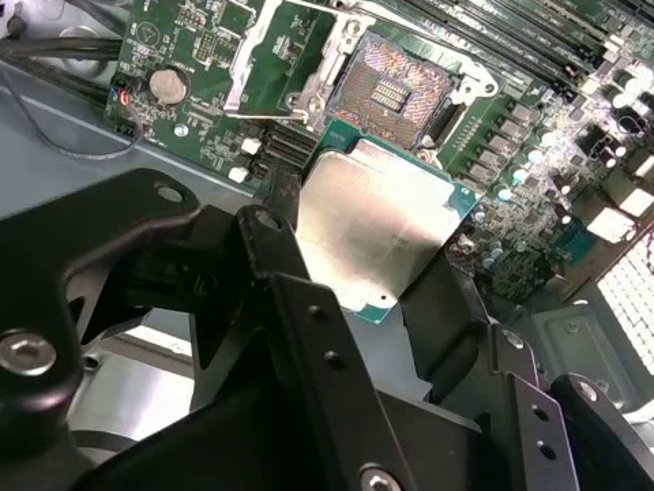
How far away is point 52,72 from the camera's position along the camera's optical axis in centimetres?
31.6

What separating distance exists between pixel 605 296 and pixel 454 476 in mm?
282

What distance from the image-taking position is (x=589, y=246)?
34.3 centimetres

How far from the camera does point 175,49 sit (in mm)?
295

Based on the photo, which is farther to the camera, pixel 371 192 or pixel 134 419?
pixel 134 419

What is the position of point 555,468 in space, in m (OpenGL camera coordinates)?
(0.035, -0.034, -0.081)

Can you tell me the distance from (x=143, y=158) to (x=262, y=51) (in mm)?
93

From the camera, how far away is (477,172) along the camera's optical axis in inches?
12.73

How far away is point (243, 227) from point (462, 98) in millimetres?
227

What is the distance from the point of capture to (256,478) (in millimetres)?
66

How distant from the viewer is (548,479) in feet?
0.255

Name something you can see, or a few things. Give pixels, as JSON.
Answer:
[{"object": "cpu cover", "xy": [250, 56]}]

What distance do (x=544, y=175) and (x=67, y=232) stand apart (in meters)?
0.303

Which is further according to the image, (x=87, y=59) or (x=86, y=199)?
(x=87, y=59)

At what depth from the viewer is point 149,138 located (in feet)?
1.065

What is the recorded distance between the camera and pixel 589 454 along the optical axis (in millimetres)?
105

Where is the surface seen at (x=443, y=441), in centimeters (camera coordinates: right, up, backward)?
(1.8, -3.1, -8.4)

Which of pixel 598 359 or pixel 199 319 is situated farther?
pixel 598 359
